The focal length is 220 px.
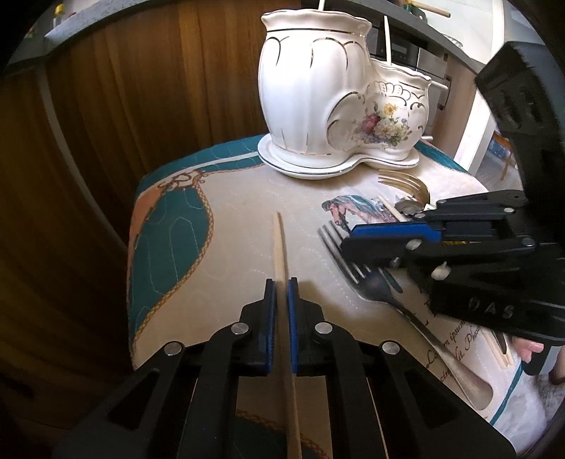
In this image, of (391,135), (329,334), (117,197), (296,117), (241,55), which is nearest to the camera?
(329,334)

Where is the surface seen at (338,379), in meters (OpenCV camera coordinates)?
(0.017, 0.044, 0.054)

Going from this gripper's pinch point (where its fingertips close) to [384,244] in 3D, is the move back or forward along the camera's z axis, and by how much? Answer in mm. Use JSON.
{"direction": "back", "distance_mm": 21}

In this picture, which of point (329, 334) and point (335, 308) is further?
point (335, 308)

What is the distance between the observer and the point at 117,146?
11.12 inches

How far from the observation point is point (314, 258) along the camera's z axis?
0.144m

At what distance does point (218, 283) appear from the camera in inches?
5.14

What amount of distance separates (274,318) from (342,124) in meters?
0.139

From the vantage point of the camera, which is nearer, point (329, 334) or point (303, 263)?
point (329, 334)

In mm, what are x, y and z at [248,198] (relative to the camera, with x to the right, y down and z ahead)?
(-29, -29, 181)

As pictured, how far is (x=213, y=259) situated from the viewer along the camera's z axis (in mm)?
142

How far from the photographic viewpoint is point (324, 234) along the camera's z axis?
0.519ft

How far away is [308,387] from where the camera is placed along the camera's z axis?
91 mm

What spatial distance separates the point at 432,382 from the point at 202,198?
194mm

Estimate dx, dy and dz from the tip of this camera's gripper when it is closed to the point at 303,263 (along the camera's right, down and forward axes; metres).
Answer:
(0.014, -0.015, 0.012)

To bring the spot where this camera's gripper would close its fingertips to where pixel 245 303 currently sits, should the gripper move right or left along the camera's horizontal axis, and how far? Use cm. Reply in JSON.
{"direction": "left", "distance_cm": 2.2}

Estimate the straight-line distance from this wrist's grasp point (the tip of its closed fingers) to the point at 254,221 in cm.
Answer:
6.0

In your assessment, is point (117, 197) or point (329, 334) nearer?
point (329, 334)

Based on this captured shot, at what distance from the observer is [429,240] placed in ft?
0.292

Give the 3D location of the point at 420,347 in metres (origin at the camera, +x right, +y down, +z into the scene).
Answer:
(0.084, 0.070, 0.100)

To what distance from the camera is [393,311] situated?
0.118 meters

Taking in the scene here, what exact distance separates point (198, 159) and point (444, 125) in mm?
954

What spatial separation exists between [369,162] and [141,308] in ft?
0.772

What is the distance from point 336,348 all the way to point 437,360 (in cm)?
9.0

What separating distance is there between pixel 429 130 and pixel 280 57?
81.4cm

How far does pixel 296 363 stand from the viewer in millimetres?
67

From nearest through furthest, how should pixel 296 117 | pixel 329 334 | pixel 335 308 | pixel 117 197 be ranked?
pixel 329 334 → pixel 335 308 → pixel 296 117 → pixel 117 197
